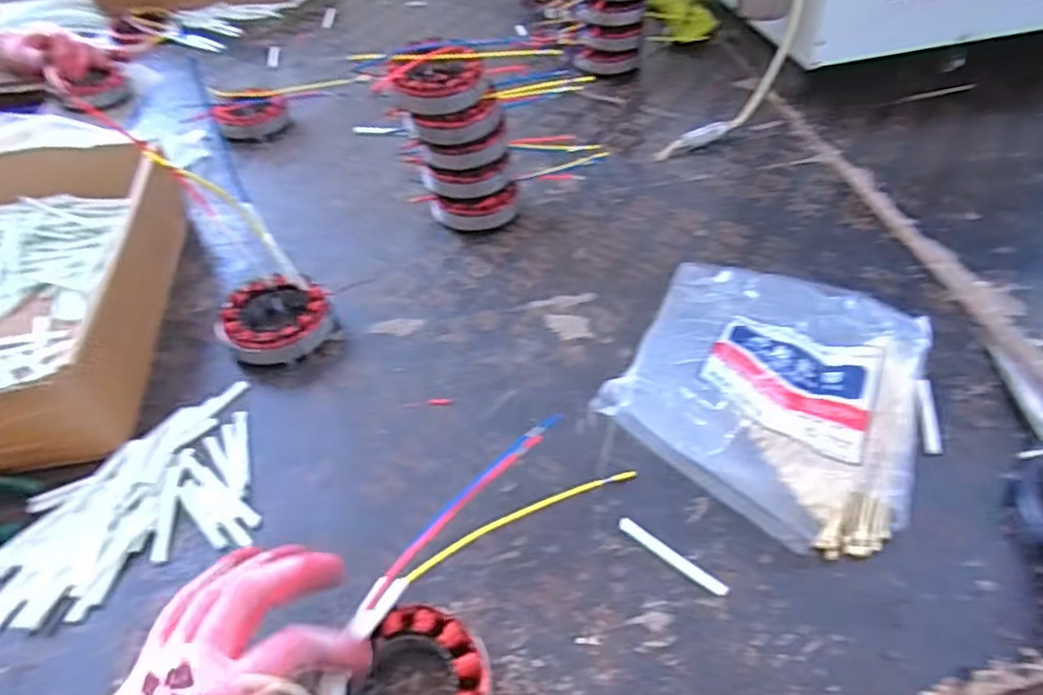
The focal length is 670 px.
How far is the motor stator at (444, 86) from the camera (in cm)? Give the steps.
Edge pixels: (390, 85), (487, 85)
Real size ≈ 8.6 cm
Size in pixels = 487 - 390 = 97 px
Depth = focal length * real size / size in pixels = 670 * 8.6 / 97 = 59.4 cm
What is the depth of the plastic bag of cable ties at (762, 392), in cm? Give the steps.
Edge pixels: (638, 347), (908, 520)
Real size ≈ 23.2 cm
Size in pixels = sqrt((908 - 638)^2 + (520 - 347)^2) = 321 px
Depth = focal length * real size / size in pixels = 670 * 23.2 / 321 = 48.4 cm
